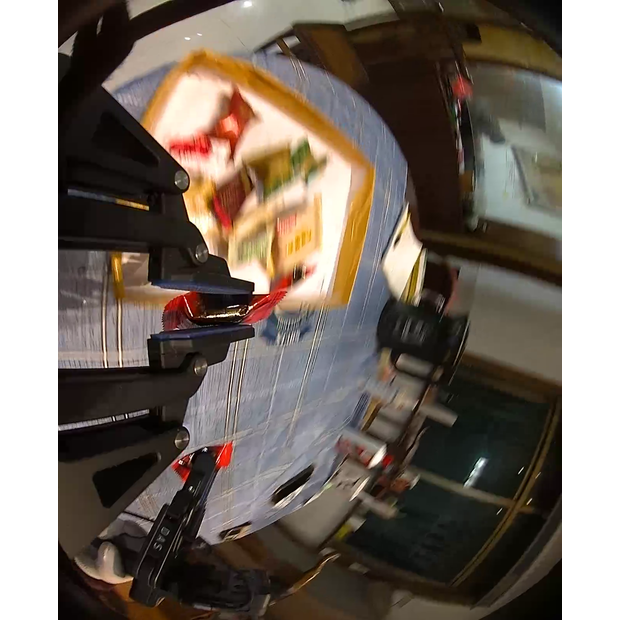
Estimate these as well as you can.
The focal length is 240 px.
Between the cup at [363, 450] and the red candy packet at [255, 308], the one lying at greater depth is the cup.
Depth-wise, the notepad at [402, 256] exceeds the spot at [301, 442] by 120 millimeters.
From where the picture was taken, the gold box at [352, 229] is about 358 millimeters away.
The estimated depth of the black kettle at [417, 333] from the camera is 545 millimeters.
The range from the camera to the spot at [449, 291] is 1622 millimeters.
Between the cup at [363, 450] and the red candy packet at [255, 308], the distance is 648 millimeters.
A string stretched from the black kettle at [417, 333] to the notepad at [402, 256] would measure 211 millimeters.
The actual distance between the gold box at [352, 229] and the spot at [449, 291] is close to 1638 millimeters.
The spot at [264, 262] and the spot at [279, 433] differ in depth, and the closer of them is the spot at [264, 262].
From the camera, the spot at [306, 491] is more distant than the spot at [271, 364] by 305 millimeters.
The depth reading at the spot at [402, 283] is 634 millimeters.
